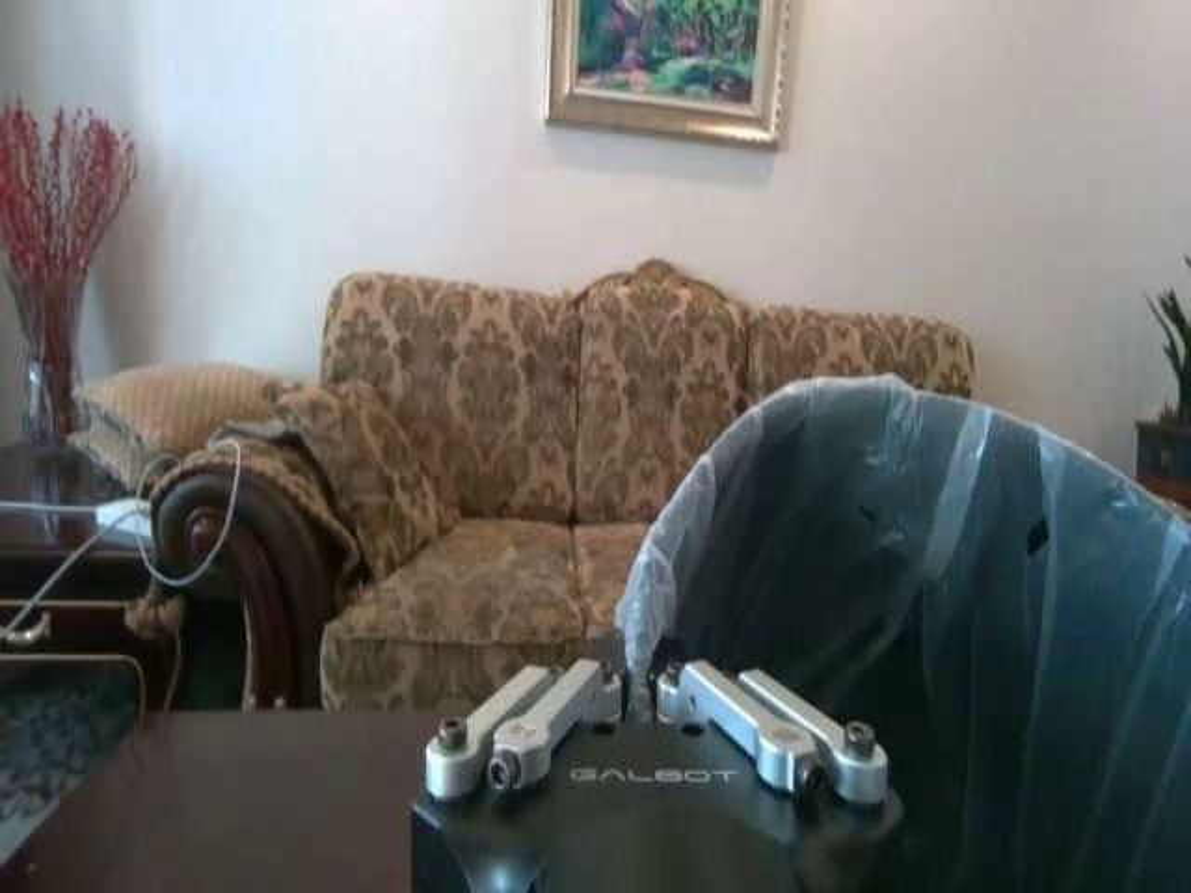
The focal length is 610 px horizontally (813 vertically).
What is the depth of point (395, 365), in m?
1.75
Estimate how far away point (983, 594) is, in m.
0.27
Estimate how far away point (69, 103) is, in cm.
186.5
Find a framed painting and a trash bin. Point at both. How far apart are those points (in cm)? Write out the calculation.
Framed painting: at (659, 66), depth: about 203.7 cm
Trash bin: at (916, 557), depth: about 27.7 cm
Gap in the image plane: about 100.1 cm
Depth gap = 203.7 - 27.7 = 176.0 cm
Straight-line distance = sqrt(gap in the image plane^2 + depth gap^2) = sqrt(100.1^2 + 176.0^2) = 202.5 cm
